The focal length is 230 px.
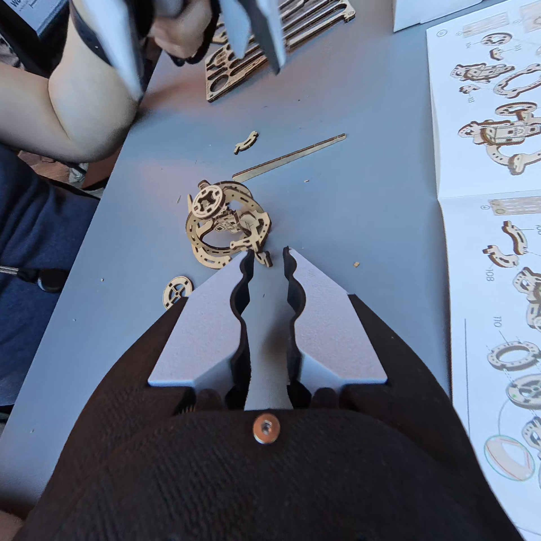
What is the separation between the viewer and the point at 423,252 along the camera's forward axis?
0.128 meters

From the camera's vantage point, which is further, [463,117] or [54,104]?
[54,104]

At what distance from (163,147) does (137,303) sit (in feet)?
0.617

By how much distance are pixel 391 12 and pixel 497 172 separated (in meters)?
0.188

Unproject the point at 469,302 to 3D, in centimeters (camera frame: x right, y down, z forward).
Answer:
(9.3, 1.5, 10.6)

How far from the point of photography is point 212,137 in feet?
0.783

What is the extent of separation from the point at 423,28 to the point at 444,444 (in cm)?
27.5

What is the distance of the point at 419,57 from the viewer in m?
0.172

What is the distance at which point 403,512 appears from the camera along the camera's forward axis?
3.9 centimetres

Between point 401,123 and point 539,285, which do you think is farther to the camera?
point 401,123

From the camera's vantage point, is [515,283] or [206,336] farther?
[515,283]

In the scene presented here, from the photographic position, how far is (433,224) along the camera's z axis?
5.15 inches

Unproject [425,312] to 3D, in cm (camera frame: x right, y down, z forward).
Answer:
(8.1, 2.2, 11.9)

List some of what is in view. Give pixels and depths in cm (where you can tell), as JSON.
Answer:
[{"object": "grey table", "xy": [351, 219], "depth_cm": 15.1}, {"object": "spoked disc", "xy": [177, 291]}, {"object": "partly built wooden model", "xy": [225, 225], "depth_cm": 15.1}, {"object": "wooden parts sheet", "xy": [242, 72], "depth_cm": 24.6}, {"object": "thin wooden stick", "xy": [290, 158], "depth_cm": 18.4}]

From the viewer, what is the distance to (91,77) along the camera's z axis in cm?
26.7

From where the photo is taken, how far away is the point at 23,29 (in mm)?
513

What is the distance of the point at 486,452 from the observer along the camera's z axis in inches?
3.70

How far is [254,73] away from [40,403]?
1.280 ft
